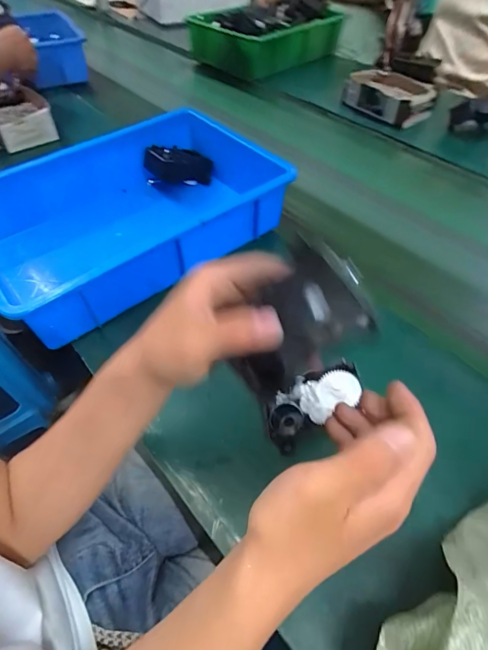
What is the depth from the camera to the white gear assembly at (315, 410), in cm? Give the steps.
Edges: (268, 434), (357, 371)
Real span across the view ≈ 11.0 cm
Span in pixels = √((357 - 268)² + (434 - 371)²) = 109 px
Focal length ≈ 370 px
Depth = focal length × real span / span in pixels = 370 × 11.0 / 109 = 37.3 cm
